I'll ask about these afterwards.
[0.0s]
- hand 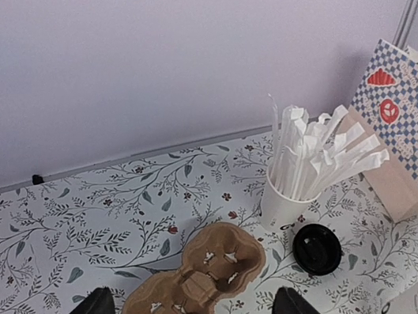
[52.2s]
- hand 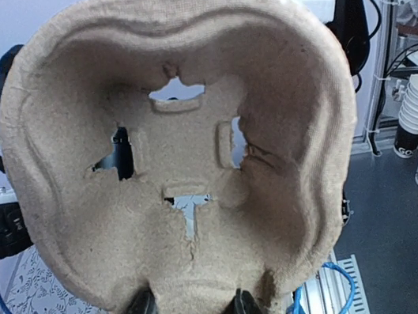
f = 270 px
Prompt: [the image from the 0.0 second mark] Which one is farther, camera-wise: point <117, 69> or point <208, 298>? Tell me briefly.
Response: Point <117, 69>, by depth.

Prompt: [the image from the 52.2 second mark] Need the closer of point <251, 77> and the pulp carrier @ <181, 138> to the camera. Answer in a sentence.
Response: That would be point <251, 77>.

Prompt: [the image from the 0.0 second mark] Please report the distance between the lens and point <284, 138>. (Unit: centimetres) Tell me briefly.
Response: 29.9 centimetres from the camera.

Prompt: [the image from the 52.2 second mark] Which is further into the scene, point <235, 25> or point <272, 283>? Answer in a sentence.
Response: The farther one is point <272, 283>.

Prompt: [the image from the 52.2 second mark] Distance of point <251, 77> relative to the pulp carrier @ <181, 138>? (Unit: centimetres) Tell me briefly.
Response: Close to 4.0 centimetres.

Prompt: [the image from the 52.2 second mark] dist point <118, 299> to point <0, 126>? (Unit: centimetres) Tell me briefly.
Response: About 6.8 centimetres apart.

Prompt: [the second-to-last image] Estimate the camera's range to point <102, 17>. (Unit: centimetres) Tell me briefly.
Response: About 34.6 centimetres from the camera.

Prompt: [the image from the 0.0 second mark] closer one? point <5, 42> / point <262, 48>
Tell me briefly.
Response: Looks like point <5, 42>.

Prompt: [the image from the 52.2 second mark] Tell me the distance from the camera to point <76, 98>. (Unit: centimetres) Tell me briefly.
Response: 7.6 centimetres.

